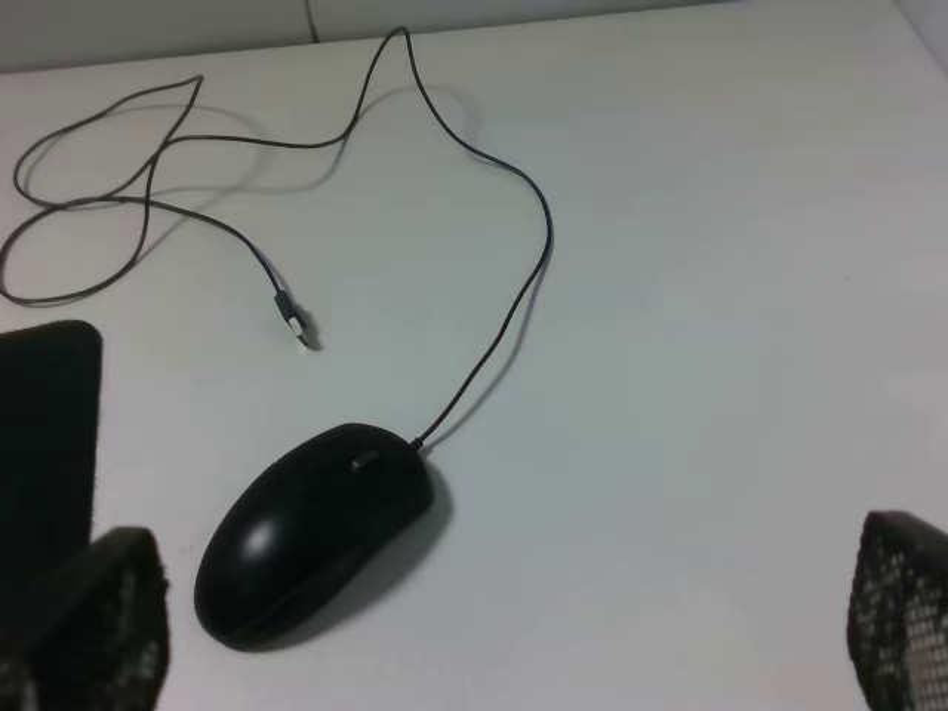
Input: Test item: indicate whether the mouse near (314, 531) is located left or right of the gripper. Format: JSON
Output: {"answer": "left"}
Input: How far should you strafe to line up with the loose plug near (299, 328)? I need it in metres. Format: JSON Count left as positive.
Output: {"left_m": 0.085}
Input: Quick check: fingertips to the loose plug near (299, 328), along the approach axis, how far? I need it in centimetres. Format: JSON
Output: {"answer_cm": 34.5}
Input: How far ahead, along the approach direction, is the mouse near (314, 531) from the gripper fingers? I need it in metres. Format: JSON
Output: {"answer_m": 0.214}
